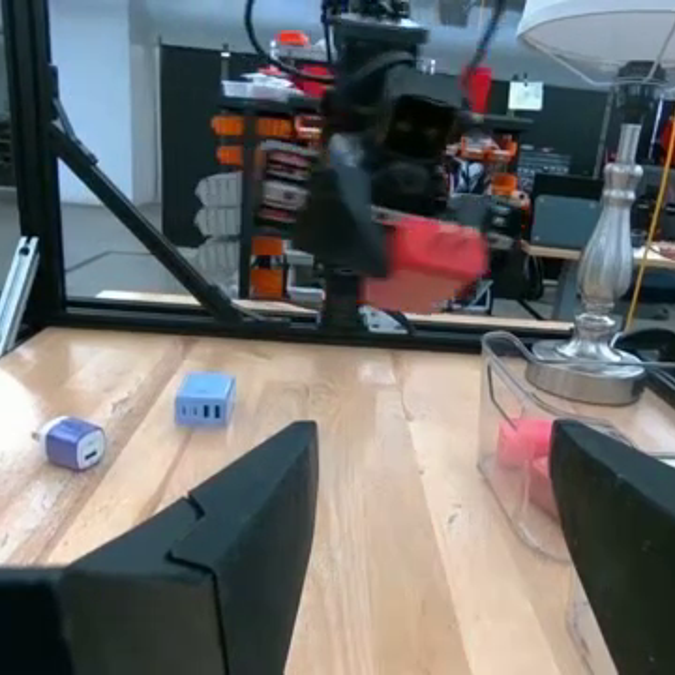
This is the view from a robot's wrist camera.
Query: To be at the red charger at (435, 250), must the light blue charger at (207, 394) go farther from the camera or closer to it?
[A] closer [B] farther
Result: [A]
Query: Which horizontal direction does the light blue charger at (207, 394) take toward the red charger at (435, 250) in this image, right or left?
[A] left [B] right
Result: [B]
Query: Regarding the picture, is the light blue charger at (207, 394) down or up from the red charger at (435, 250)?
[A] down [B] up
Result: [A]
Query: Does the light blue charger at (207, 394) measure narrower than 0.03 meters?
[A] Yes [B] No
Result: [B]
